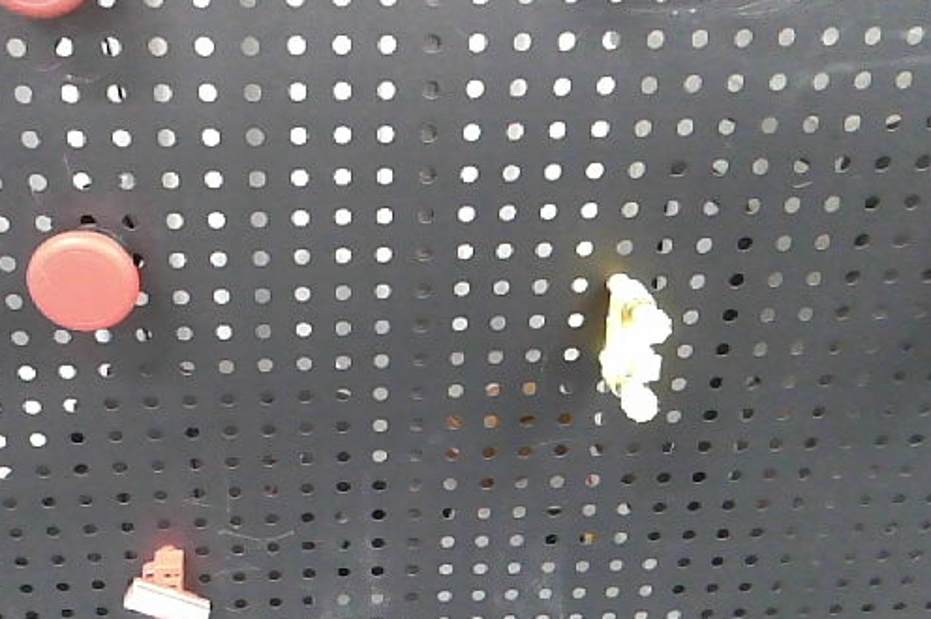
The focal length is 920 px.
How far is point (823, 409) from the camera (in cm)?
40.1
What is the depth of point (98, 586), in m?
0.420
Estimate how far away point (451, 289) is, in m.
0.366
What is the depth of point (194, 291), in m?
0.358
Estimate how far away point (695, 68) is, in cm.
33.4
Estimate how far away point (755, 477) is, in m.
0.416
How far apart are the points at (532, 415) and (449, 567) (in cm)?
8.6
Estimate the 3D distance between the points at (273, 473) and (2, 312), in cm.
13.0
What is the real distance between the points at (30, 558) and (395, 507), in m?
0.164
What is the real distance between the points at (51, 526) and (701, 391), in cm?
28.7
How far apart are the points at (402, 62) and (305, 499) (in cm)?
19.1
